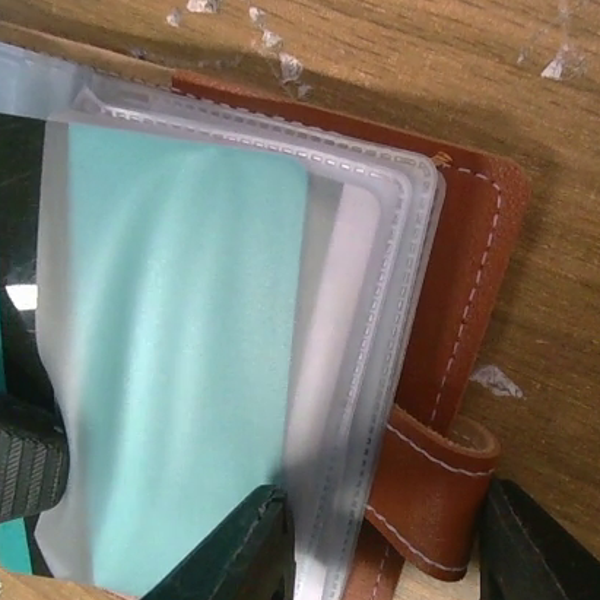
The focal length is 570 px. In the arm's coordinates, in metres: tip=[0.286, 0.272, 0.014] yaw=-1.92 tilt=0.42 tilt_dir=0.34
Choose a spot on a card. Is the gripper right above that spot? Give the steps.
Card: at (177, 361)
Going straight down, the gripper lands at: (386, 513)
Error right in the picture ≈ -0.030 m
Error up in the picture ≈ 0.027 m
Picture right, in the arm's axes = (cos(yaw), sin(yaw)) = (cos(-1.92), sin(-1.92)) = (-0.342, -0.940)
Picture up, in the arm's axes = (-sin(yaw), cos(yaw)) = (0.940, -0.342)
Move = error right × picture right + error up × picture up = -0.030 × (-0.342, -0.940) + 0.027 × (0.940, -0.342) = (0.036, 0.019) m
Goal = tip + move = (0.286, 0.272) + (0.036, 0.019) = (0.322, 0.291) m
Distance to move = √(0.036² + 0.019²) = 0.041 m
Lined up (within 0.02 m)? 0.041 ≥ 0.02, so no
